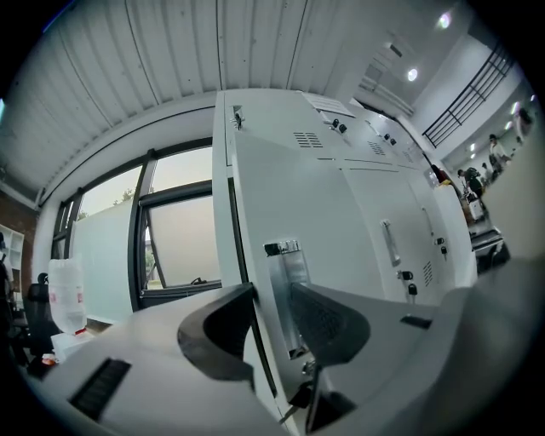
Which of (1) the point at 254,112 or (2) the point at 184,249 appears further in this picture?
(2) the point at 184,249

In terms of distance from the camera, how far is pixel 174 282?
0.920m

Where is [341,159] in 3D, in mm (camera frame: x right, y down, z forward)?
(185, -156, 293)

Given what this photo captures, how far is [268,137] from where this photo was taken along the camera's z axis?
28.5cm

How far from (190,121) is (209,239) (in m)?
1.266

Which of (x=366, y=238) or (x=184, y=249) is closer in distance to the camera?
(x=366, y=238)

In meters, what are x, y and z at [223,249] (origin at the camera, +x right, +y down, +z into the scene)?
(-0.073, 0.047, 0.189)

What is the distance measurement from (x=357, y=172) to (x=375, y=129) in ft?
1.345

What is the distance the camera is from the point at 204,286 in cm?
79.4

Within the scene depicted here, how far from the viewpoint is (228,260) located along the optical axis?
7.30 inches

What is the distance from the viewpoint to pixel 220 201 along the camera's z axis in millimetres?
215

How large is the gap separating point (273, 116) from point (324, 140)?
166mm

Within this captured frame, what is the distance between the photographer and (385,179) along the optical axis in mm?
300

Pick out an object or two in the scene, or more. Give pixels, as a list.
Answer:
- metal handle (288, 280)
- key (294, 401)

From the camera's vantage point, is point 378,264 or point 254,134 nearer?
point 378,264

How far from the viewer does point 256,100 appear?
1.163 feet

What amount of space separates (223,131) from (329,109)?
0.440 m

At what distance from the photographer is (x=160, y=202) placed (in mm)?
951
